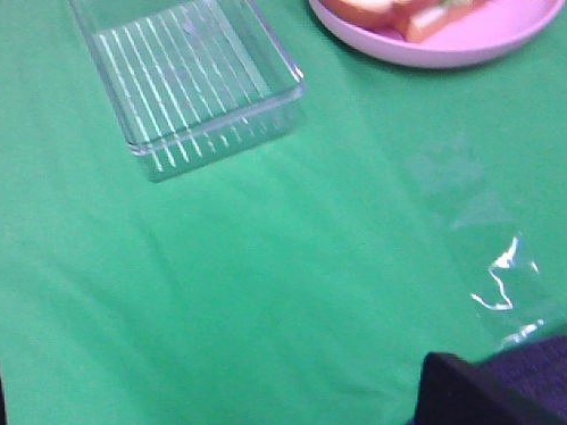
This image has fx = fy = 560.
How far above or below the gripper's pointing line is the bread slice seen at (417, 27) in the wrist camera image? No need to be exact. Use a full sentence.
In the end effector's frame, the bread slice seen at (417, 27)'s up/down displacement from the approach line is 8cm up.
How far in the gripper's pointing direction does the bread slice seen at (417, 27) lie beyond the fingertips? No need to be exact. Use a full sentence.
The fingertips would draw even with the bread slice seen at (417, 27) after a forward move of 37cm.
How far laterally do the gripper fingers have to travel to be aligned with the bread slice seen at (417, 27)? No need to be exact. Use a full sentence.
Laterally, the bread slice seen at (417, 27) lies away from the gripper tips by 17cm right.
